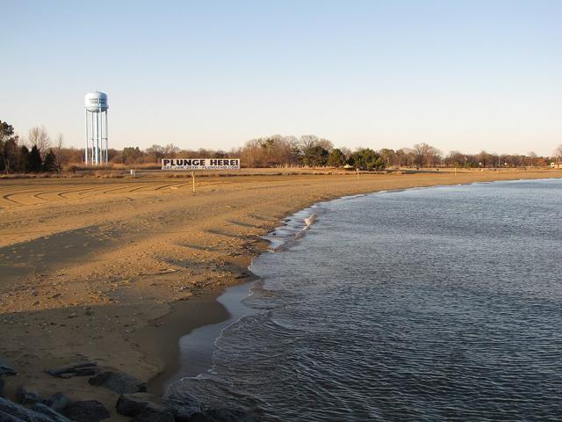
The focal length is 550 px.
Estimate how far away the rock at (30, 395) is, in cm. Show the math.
Endpoints: (17, 389), (41, 401)
True size ≈ 30.7 cm
Apparent size = √((41 − 17)² + (401 − 389)²) = 27 px
Distance from the camera = focal length × true size / apparent size = 550 × 30.7 / 27 = 625.4 cm
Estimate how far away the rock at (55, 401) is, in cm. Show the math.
Endpoints: (48, 396), (65, 406)
True size ≈ 22.6 cm
Apparent size = √((65 − 48)² + (406 − 396)²) = 20 px
Distance from the camera = focal length × true size / apparent size = 550 × 22.6 / 20 = 621.5 cm
